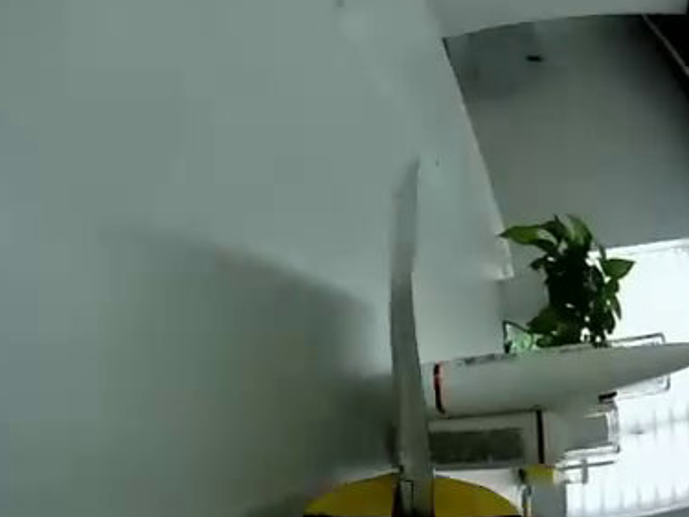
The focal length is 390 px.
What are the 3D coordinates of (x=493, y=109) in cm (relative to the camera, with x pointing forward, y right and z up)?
(272.6, 111.3, 119.4)

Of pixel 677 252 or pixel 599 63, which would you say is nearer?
pixel 677 252

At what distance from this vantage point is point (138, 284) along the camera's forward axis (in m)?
0.090

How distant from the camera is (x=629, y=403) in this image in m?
1.759

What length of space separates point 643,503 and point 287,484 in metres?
2.648

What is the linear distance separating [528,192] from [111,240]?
272.4 cm

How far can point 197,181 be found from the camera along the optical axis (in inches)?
4.54

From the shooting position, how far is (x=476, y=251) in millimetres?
642

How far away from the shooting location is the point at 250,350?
12.3cm

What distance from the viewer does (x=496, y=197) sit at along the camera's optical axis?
2518mm

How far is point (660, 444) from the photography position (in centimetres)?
156.3

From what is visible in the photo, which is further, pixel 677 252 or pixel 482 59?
pixel 482 59

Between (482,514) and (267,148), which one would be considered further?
(267,148)

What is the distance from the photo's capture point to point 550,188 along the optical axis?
2366 mm

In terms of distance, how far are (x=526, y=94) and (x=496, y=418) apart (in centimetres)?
314.2

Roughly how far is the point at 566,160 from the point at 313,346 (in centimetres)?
280.3

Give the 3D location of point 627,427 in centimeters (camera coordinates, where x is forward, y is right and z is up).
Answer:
(171.3, 167.7, -100.2)

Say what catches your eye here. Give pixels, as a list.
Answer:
- bright window [686, 431]
